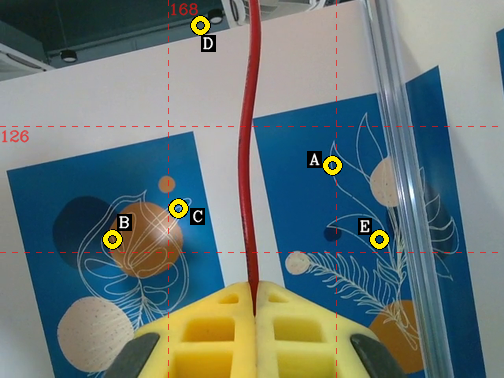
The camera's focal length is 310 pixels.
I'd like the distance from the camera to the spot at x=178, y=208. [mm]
646
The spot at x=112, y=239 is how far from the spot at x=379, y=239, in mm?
556
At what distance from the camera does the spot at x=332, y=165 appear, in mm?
625
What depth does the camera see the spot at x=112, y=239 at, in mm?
656
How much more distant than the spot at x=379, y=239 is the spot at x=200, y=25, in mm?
2480
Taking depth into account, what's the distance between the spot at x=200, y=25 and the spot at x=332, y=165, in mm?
3032
